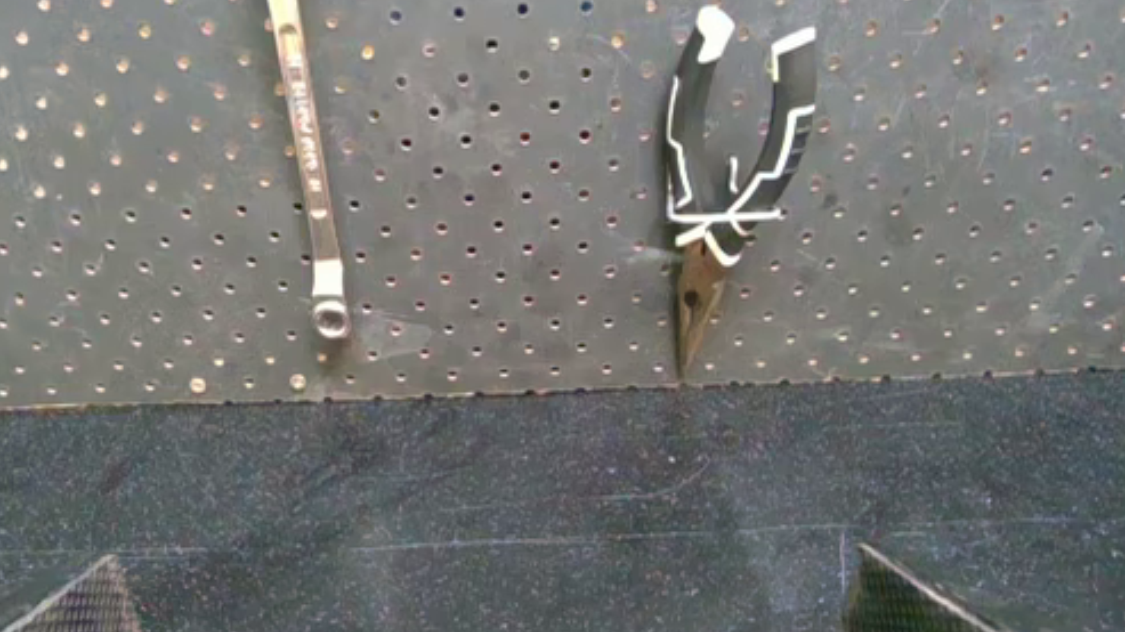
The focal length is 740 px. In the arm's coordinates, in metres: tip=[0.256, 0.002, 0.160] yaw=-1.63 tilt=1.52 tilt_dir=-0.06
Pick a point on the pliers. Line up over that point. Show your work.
Pliers: pixel (795, 101)
Where the gripper would land: below the image
Offset right in the image ≈ 0.108 m
Offset up in the image ≈ 0.218 m
Image right, in the arm's axes = (cos(yaw), sin(yaw)) = (cos(-1.63), sin(-1.63)) = (-0.059, -0.998)
Image up, in the arm's axes = (-sin(yaw), cos(yaw)) = (0.998, -0.059)
Move = offset right × image right + offset up × image up = 0.108 × (-0.059, -0.998) + 0.218 × (0.998, -0.059) = (0.211, -0.121) m
Target = tip + move = (0.256, 0.002) + (0.211, -0.121) = (0.467, -0.119) m
Distance to move = √(0.211² + (-0.121)²) = 0.243 m
Lined up before the move (within 0.02 m)? 0.243 ≥ 0.02, so no
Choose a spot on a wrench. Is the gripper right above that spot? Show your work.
Wrench: pixel (302, 126)
Where the gripper would land: below the image
Offset right in the image ≈ -0.083 m
Offset up in the image ≈ 0.236 m
Image right, in the arm's axes = (cos(yaw), sin(yaw)) = (cos(-1.63), sin(-1.63)) = (-0.059, -0.998)
Image up, in the arm's axes = (-sin(yaw), cos(yaw)) = (0.998, -0.059)
Move = offset right × image right + offset up × image up = -0.083 × (-0.059, -0.998) + 0.236 × (0.998, -0.059) = (0.240, 0.069) m
Target = tip + move = (0.256, 0.002) + (0.240, 0.069) = (0.496, 0.071) m
Distance to move = √(0.240² + 0.069²) = 0.250 m
Lined up (within 0.02 m)? 0.250 ≥ 0.02, so no
